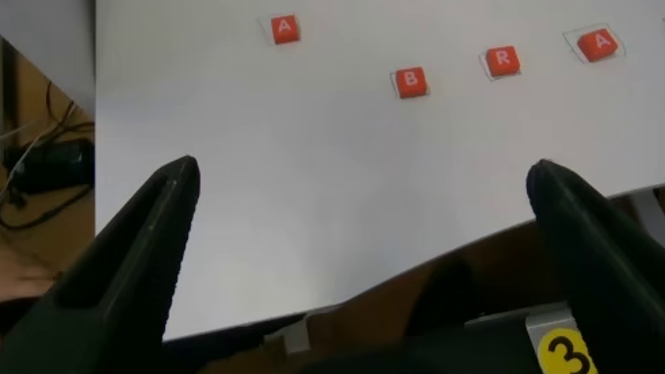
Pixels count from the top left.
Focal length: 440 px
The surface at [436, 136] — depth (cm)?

approximately 49.0 cm

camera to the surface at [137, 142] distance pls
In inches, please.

approximately 20.0 in

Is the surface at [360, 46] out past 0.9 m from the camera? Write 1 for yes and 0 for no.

0

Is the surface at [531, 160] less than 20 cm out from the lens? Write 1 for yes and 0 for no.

0

